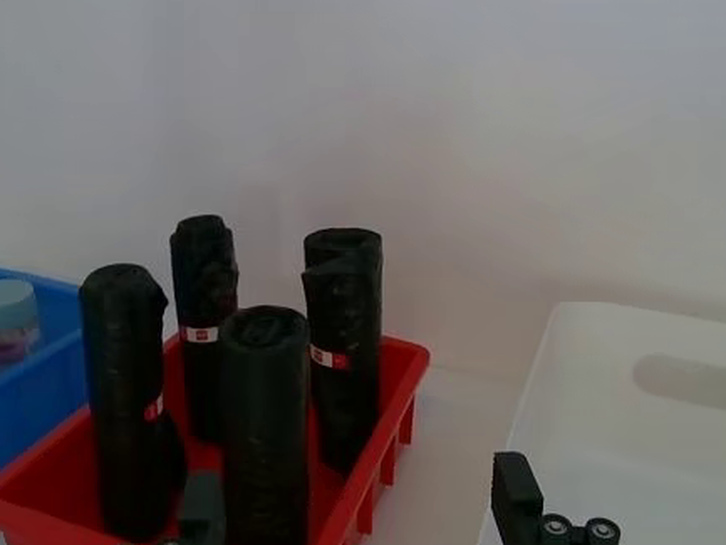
Report the depth value at the spot at pixel x=146, y=217.
Answer:
approximately 24.9 inches
Give me the depth of the spot at pixel x=67, y=438.
Answer:
approximately 14.3 inches
Range to the spot at pixel x=663, y=19?
Answer:
approximately 16.7 inches
Between the spot at pixel x=146, y=217 and the spot at pixel x=534, y=180, what's the distance?
Answer:
approximately 14.4 inches
